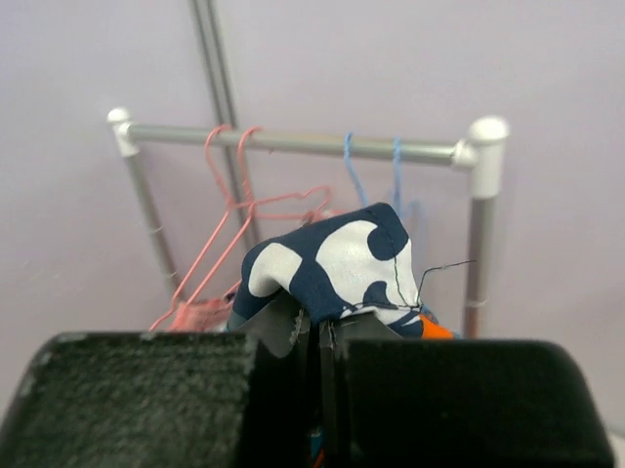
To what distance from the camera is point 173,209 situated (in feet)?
2.17

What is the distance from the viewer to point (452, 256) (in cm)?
60.5

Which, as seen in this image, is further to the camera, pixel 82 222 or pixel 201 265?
pixel 201 265

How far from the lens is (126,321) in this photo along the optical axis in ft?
2.08

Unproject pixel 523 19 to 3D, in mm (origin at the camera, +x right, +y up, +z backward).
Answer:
(228, 220, -404)

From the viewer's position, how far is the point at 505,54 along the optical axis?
429 mm

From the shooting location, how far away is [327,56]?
0.55 meters

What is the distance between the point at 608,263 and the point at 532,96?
247 mm

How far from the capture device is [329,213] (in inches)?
27.06

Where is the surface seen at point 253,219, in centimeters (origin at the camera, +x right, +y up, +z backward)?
(-13.7, 0.6, -82.8)

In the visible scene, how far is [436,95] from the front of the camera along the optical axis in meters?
0.49

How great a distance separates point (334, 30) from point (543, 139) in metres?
0.31

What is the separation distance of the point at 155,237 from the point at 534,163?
57.7cm

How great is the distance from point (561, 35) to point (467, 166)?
0.709ft

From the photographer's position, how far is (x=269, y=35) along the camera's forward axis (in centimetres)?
58.0

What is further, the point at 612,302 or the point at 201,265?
the point at 201,265

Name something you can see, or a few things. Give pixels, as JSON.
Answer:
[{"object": "navy-and-white cloth", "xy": [342, 256]}]
